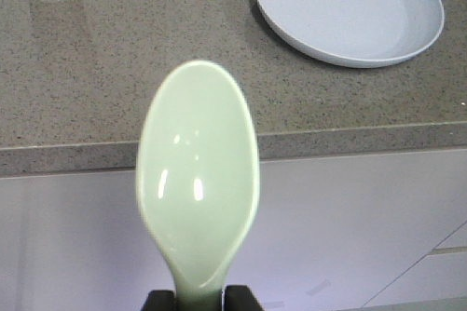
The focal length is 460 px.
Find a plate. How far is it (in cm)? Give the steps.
Position in the image: (349, 33)
Edge pixels: (278, 33), (439, 33)
Size in the image = 439 - 278 = 161 px
Physical size: about 18.0 cm
Depth = focal length * physical size / size in the image = 460 * 18.0 / 161 = 51.4 cm
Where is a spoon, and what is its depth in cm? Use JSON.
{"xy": [198, 160], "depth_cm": 12.4}
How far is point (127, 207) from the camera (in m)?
0.557
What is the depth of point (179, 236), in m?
0.121
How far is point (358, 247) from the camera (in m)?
0.772
